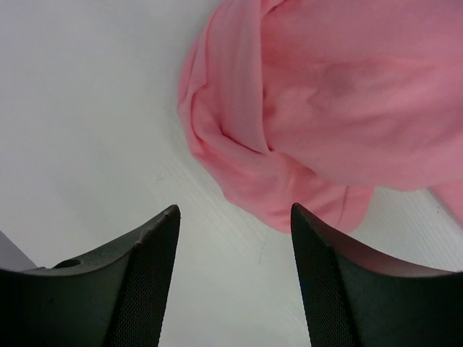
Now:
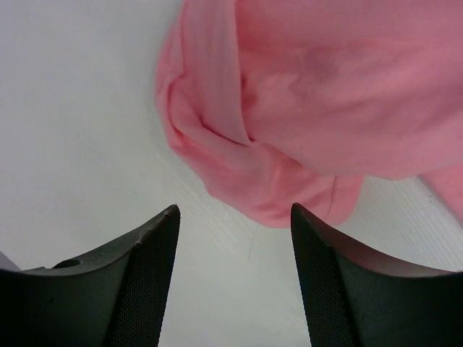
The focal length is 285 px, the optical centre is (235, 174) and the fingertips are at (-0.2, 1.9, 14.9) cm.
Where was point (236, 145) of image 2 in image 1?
[255, 154]
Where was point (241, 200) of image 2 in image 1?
[256, 206]
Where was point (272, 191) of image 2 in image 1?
[286, 198]
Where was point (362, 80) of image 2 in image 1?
[376, 96]
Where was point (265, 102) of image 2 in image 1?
[283, 114]
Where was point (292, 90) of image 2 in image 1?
[310, 103]
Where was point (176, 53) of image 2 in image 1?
[200, 65]
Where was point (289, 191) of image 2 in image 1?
[302, 198]
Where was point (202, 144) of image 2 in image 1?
[221, 151]
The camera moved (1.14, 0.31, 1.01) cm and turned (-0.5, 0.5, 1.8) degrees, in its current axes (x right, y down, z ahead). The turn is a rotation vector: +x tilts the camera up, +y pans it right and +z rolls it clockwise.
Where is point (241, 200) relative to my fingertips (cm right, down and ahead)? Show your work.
Same point in image 1: (256, 206)
Lens distortion: small, but the parallax is too slight for a reliable depth
Depth ~ 21.7 cm
Right of the camera = (x - centre x) * depth / focal length = (241 - 235) * 21.7 / 285 = 0.5 cm
Down from the camera = (y - centre y) * depth / focal length = (200 - 174) * 21.7 / 285 = 2.0 cm
Offset = (right, down, depth) - fingertips = (0.5, 2.0, 21.7) - (-0.2, 1.9, 14.9) = (0.7, 0.1, 6.8) cm
If I closed now, would that point be between the fingertips? no
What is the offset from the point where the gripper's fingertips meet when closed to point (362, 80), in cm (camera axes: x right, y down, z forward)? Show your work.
Same point in image 1: (376, 96)
Lens distortion: small
Corrected for the turn = (376, 96) rotated by (0.5, -0.5, -1.8) degrees = (371, 89)
Parallax in x = 371 - 362 = 9 px, too small to triangulate
Depth ~ 18.4 cm
Right of the camera ~ 8.3 cm
Down from the camera ~ -6.2 cm
Offset = (right, down, depth) - fingertips = (8.3, -6.2, 18.4) - (-0.2, 1.9, 14.9) = (8.5, -8.1, 3.5) cm
If I closed now, would that point be between the fingertips? no
